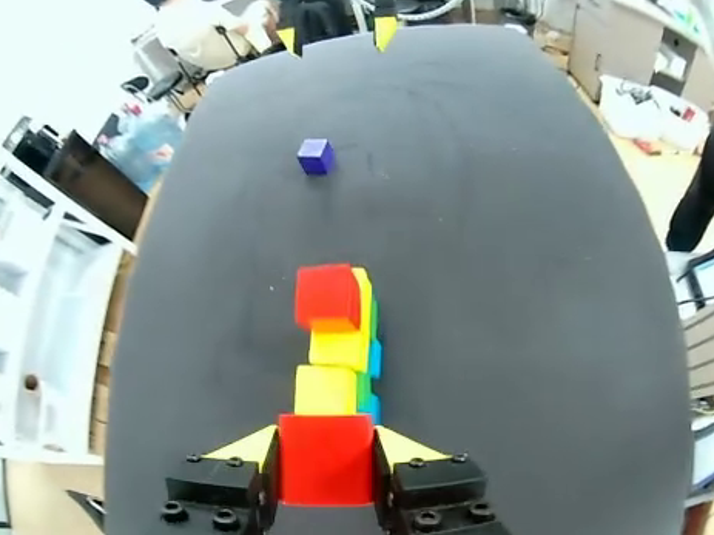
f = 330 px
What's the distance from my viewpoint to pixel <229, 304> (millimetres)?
Approx. 324 millimetres
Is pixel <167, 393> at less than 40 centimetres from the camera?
Yes
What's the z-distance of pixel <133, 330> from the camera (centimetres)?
Approx. 34.1 centimetres
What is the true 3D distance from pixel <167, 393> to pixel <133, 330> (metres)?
Approx. 0.111 metres
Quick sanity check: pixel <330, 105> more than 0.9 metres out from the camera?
No
